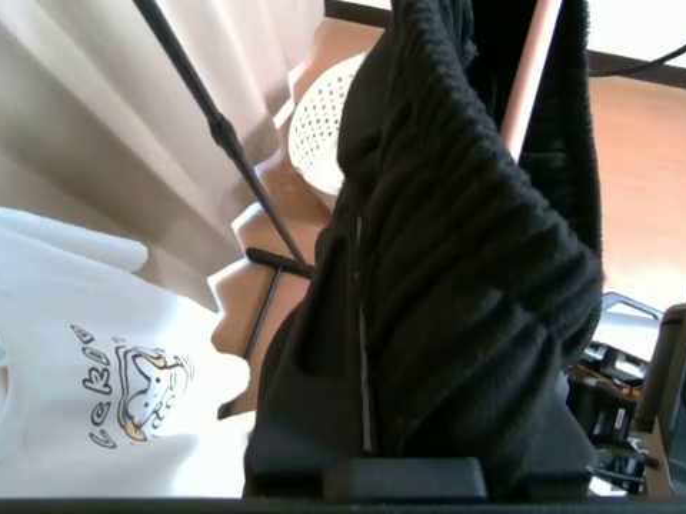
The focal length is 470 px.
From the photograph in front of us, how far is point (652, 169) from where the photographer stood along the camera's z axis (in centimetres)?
139.0

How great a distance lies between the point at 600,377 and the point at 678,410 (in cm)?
77.6

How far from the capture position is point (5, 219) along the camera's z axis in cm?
53.9

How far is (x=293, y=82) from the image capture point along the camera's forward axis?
5.057ft

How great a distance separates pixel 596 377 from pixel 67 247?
1151 millimetres

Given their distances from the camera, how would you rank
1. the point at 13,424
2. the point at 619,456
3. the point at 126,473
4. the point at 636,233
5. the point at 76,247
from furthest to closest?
1. the point at 636,233
2. the point at 619,456
3. the point at 76,247
4. the point at 126,473
5. the point at 13,424

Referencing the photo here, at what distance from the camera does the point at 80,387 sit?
0.51 meters

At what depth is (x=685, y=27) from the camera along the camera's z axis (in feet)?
4.24

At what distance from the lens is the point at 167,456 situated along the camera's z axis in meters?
0.60

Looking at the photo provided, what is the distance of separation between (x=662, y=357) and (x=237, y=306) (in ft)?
3.73

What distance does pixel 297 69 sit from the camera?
1.52m

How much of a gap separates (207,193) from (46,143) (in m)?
0.57

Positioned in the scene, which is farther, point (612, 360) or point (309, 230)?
point (309, 230)

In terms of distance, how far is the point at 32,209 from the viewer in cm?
74.5

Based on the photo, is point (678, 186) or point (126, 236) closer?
point (126, 236)

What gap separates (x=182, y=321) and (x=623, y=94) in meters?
1.51

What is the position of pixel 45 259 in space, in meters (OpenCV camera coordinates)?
(-0.364, 0.002, 0.577)

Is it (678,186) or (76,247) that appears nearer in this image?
(76,247)

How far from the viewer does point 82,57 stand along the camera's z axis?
77.1 cm

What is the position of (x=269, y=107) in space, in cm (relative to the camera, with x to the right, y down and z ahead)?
(-22.1, -46.2, 143.1)

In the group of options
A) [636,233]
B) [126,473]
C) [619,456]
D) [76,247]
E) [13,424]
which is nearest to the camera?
[13,424]

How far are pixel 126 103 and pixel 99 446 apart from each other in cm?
65.6

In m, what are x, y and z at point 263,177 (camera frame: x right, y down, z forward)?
(-0.256, -0.265, 1.541)
